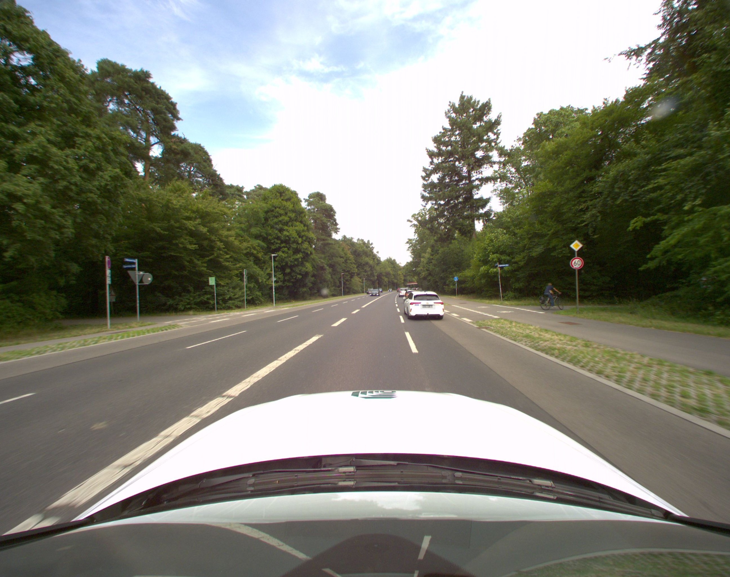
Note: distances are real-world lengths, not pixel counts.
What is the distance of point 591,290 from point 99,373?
29.3m

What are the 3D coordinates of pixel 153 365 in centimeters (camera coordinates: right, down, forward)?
(-442, 158, 556)

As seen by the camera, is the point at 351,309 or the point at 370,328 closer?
the point at 370,328

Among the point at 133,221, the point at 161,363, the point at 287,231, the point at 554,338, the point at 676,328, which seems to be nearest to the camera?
the point at 161,363

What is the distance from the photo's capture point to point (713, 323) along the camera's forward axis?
858 cm

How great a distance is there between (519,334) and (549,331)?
3.78 ft

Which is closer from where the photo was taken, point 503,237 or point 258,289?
point 503,237

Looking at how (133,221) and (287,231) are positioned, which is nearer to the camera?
(133,221)

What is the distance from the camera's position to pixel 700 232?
898 centimetres

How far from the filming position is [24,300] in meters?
12.1

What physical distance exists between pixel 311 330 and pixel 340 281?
69.1 metres

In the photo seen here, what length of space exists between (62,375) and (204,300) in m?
19.5

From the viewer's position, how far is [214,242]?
25.2 m

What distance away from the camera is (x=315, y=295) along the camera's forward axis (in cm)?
5172

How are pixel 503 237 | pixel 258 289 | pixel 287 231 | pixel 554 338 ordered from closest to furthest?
pixel 554 338 → pixel 503 237 → pixel 258 289 → pixel 287 231

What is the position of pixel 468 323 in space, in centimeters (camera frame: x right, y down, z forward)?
(433, 160, 1205)

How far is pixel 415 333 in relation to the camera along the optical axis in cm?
952

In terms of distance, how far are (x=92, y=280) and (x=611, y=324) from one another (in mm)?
31910

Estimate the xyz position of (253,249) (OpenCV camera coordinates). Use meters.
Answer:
(-13.42, -4.24, 31.56)

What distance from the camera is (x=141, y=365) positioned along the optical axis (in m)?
5.55

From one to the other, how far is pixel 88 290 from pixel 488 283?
35300 millimetres

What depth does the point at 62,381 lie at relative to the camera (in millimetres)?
4680

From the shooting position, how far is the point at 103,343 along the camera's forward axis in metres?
8.13
